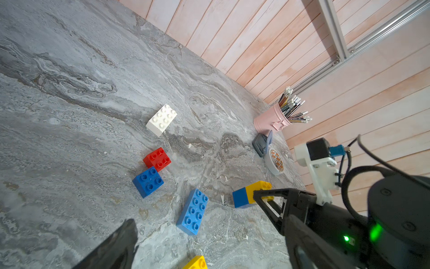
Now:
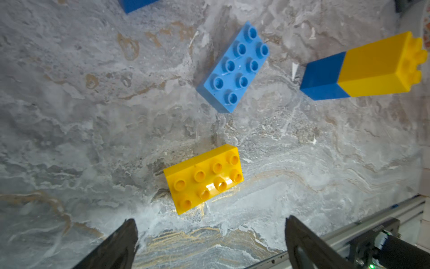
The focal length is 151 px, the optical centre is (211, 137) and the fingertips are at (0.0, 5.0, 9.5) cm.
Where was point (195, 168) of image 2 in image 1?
out of view
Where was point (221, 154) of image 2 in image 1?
[195, 263]
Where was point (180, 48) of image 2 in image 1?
[167, 206]
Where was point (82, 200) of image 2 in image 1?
out of view
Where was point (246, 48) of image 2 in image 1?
[198, 200]
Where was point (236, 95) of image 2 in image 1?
[198, 224]
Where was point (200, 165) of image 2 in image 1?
out of view
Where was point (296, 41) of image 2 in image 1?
[219, 184]
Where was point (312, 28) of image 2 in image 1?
[225, 176]
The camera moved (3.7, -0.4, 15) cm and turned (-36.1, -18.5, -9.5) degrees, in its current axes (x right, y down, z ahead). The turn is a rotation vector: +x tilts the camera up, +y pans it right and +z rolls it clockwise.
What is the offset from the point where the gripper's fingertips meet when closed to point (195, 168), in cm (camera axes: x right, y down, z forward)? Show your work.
In image 1: out of view, so can't triangulate
Estimated depth ≈ 11.8 cm
Right of the camera = (x - centre x) × depth / focal length = (195 - 211) × 11.8 / 151 = -1.3 cm
Down from the camera = (y - centre y) × depth / focal length = (168 - 137) × 11.8 / 151 = 2.4 cm
Offset = (right, down, depth) - fingertips = (-1.3, 2.4, 11.8) - (0.0, 5.0, 9.5) = (-1.3, -2.6, 2.3) cm
Is that point where the fingertips would close? no
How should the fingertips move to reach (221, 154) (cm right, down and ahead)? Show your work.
In image 1: (195, 263)
Lens distortion: small, but non-square pixels can throw off triangulation
Estimated depth ≈ 12.5 cm
Right of the camera = (x - centre x) × depth / focal length = (221 - 211) × 12.5 / 151 = 0.8 cm
Down from the camera = (y - centre y) × depth / focal length = (154 - 137) × 12.5 / 151 = 1.4 cm
Offset = (right, down, depth) - fingertips = (0.8, 1.4, 12.5) - (0.0, 5.0, 9.5) = (0.8, -3.6, 3.0) cm
Is that point where the fingertips would close? no
